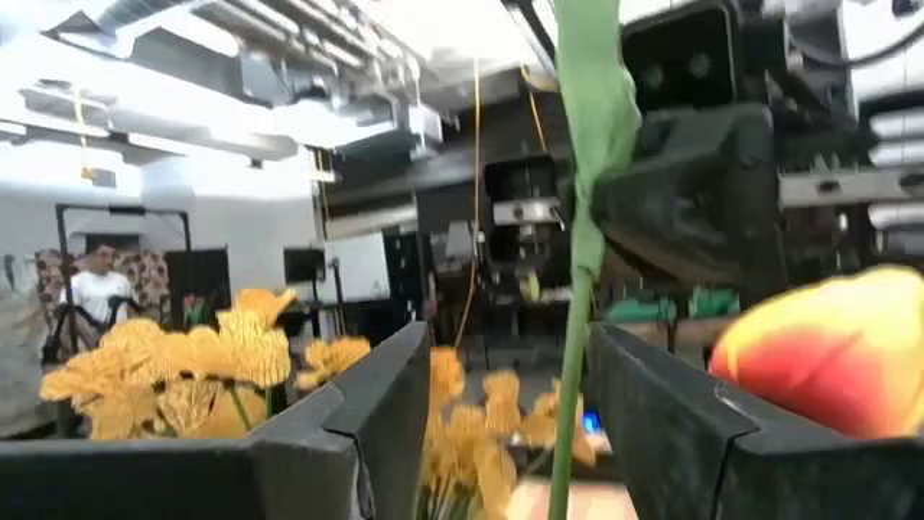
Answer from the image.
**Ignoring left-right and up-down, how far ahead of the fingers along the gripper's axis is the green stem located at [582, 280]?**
To be level with the green stem located at [582, 280], the gripper must still advance 0.8 inches.

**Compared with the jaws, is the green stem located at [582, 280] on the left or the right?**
The side of the gripper that the green stem located at [582, 280] is on is the right.

